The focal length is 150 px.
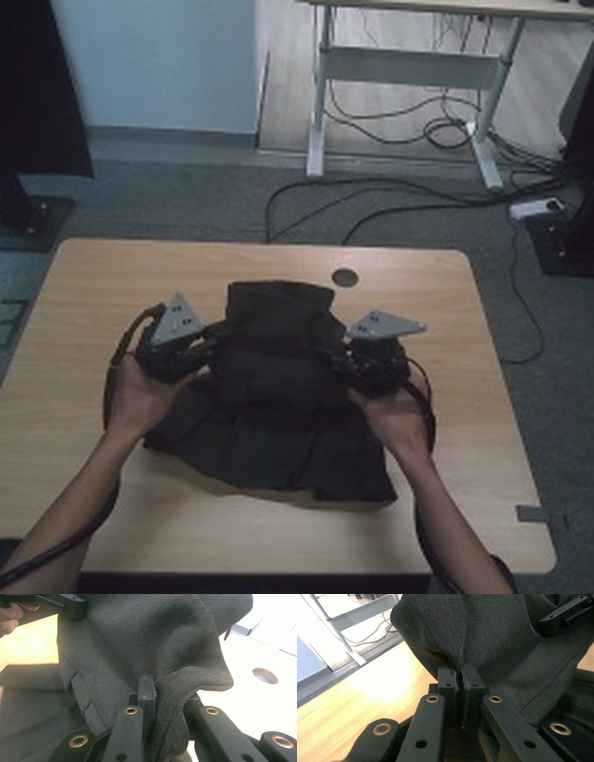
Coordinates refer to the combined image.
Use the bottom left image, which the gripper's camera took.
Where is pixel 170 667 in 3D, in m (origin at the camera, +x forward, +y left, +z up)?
(0.093, -0.014, 0.006)

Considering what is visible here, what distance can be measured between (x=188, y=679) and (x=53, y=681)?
0.919 ft

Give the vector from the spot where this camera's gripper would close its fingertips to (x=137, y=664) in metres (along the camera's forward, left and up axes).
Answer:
(0.000, 0.017, 0.016)

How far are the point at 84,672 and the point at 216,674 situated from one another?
0.12m

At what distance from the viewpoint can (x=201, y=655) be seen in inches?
3.61

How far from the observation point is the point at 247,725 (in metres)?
0.24

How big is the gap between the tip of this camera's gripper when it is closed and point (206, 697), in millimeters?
187

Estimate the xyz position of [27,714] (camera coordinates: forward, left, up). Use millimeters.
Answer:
(235, 187, -58)

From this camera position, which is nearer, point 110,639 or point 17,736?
point 110,639

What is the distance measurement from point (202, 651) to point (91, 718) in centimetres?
9.7

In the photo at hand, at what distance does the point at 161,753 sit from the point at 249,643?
0.42 m

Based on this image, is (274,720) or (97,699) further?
(274,720)

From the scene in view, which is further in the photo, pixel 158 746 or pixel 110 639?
pixel 110 639

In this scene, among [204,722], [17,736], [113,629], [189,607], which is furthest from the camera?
[17,736]

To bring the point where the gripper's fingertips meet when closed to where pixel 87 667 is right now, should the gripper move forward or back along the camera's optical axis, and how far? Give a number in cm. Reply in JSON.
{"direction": "forward", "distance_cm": 3.9}

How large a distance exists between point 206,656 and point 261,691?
0.26 m

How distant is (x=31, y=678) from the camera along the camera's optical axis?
0.28 m

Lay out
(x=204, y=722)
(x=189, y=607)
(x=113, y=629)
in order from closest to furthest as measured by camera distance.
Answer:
(x=204, y=722) → (x=189, y=607) → (x=113, y=629)

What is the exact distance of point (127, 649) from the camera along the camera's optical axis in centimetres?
11.6

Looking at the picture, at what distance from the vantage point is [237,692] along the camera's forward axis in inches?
11.01

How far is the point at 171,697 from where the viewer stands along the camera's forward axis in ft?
0.26

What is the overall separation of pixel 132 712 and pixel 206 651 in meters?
0.06

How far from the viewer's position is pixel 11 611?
159 millimetres

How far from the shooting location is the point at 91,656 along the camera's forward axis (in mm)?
153

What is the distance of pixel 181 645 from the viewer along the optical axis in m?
0.09

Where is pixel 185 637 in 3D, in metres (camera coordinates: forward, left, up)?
(0.090, -0.022, 0.024)

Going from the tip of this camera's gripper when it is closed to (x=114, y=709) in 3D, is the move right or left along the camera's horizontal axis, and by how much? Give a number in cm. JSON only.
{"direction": "left", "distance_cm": 3.4}
